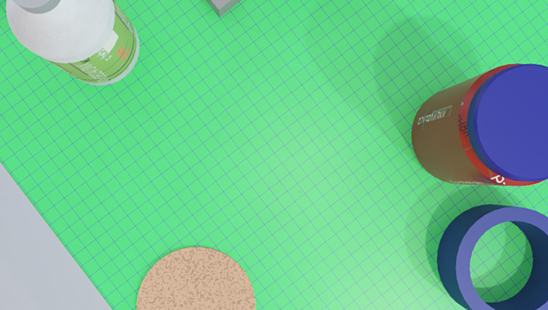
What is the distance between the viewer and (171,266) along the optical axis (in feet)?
1.714

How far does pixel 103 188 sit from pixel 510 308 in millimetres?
363

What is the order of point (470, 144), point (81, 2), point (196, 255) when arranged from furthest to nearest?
point (196, 255) > point (470, 144) > point (81, 2)

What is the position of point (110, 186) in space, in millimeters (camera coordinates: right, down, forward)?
(-142, 27, 526)

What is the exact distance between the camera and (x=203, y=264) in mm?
524

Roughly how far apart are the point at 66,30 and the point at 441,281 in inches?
14.61

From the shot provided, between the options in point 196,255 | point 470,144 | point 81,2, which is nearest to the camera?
point 81,2

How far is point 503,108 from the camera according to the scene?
402mm

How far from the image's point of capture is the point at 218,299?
524mm

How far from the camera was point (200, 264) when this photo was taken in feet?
1.719

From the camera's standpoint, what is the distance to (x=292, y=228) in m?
0.533

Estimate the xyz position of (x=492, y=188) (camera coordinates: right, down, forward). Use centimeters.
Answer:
(19.6, 3.0, 54.4)

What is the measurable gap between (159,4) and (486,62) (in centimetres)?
29.7

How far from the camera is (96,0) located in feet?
1.313

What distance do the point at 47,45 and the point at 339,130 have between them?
0.838 feet

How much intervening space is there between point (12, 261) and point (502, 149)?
1.154m

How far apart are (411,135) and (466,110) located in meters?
0.119

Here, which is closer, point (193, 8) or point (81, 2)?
point (81, 2)

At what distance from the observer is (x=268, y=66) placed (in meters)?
0.537

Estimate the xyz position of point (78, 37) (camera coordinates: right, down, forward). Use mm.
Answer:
(-128, -77, 398)

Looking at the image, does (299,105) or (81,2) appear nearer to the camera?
(81,2)

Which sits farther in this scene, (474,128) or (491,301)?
(491,301)

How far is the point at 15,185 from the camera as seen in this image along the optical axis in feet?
4.237
